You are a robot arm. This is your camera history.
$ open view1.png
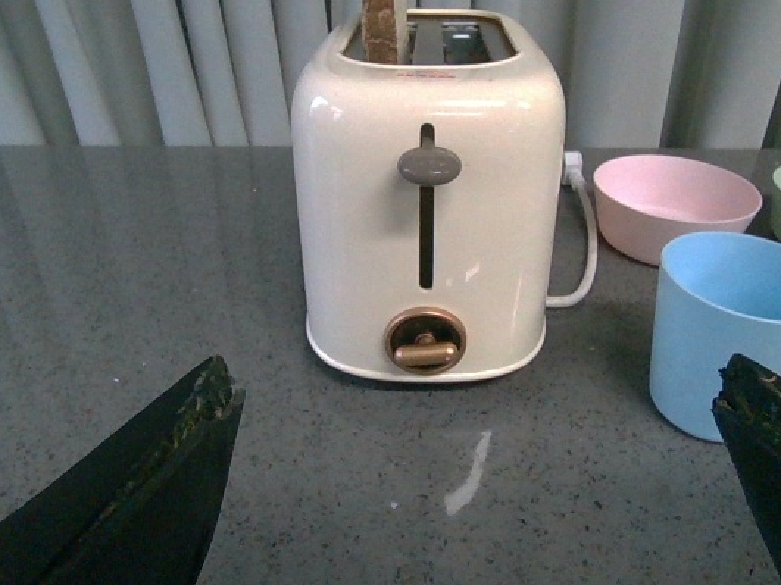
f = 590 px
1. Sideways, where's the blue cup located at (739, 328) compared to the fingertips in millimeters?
right by 122 millimetres
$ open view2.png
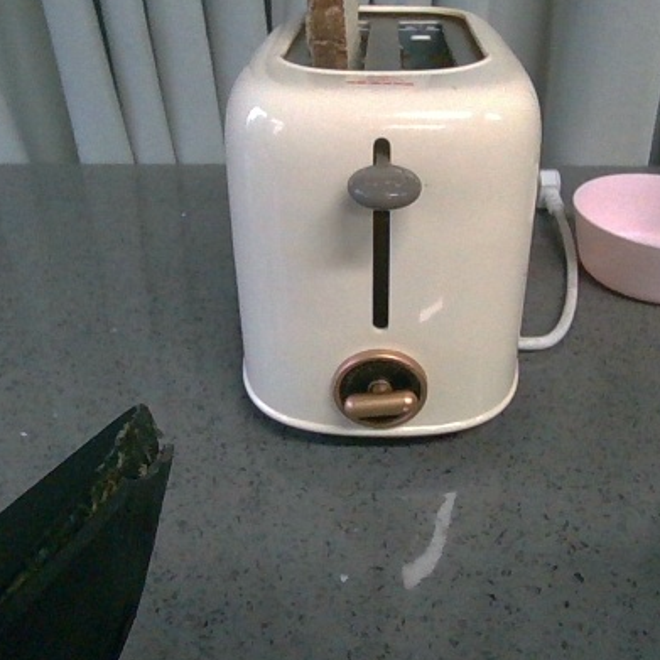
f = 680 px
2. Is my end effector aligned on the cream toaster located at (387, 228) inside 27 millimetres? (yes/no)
no
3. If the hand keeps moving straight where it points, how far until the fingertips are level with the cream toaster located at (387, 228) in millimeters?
141 millimetres
